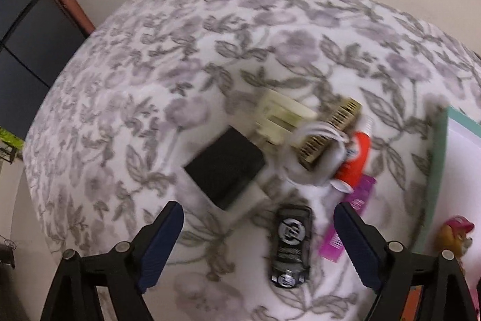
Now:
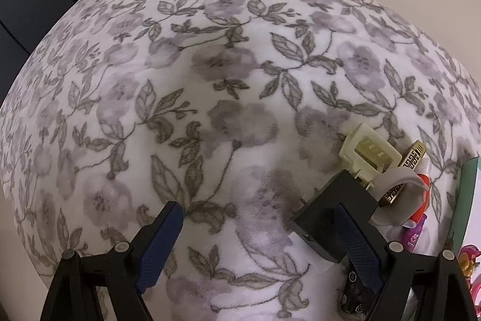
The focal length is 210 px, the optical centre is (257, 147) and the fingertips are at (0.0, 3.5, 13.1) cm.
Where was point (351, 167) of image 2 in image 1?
[261, 130]
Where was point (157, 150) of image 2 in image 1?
[131, 141]
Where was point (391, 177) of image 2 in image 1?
[299, 133]
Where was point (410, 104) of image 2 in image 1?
[349, 69]
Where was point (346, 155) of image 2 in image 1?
[257, 121]
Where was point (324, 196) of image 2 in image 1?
[207, 152]
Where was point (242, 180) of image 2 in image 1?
[181, 154]
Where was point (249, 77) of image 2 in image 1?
[194, 79]
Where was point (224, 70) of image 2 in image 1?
[178, 77]
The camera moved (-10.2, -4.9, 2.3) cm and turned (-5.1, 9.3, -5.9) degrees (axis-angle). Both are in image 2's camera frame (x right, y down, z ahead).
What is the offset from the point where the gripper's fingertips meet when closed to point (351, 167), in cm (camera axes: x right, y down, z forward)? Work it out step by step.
Match in image 1: (261, 130)
Lens distortion: small
Corrected for the turn = (261, 130) rotated by (5.1, -9.3, 5.9) degrees = (229, 109)
Shift in x = 229 - 351 = -122 px
Pixels from centre = 229 - 257 = -28 px
Depth = (focal length × move right - pixels from centre × move ahead) / shift = (210 × (-10.2) - (-28) × 2.3) / (-122) = (-2142 - (-64.4)) / (-122) = -2077.6 / (-122) = 17.0 cm
Right of the camera ≈ 8.2 cm
Down from the camera ≈ 1.7 cm
From the fingertips = (right, down, depth) - fingertips = (8.2, 1.7, 17.0) - (0.0, 3.5, 13.1) = (8.2, -1.8, 3.9) cm
Is that point where the fingertips would close? no
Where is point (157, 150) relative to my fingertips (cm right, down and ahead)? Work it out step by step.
Match in image 1: (131, 141)
Lens distortion: too large to triangulate
Depth by eye ≈ 18.2 cm
Right of the camera ≈ -9.5 cm
Down from the camera ≈ 0.2 cm
From the fingertips = (right, down, depth) - fingertips = (-9.5, 0.2, 18.2) - (0.0, 3.5, 13.1) = (-9.5, -3.3, 5.1) cm
Is that point where the fingertips would close? no
